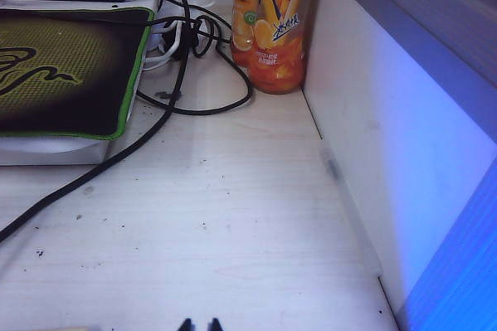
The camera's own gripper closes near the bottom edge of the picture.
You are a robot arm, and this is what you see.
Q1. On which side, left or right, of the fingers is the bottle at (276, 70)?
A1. right

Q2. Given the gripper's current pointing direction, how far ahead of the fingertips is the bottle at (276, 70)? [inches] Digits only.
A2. 14.2

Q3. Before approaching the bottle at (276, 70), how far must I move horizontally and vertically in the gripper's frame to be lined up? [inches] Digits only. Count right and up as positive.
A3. [1.8, -1.7]

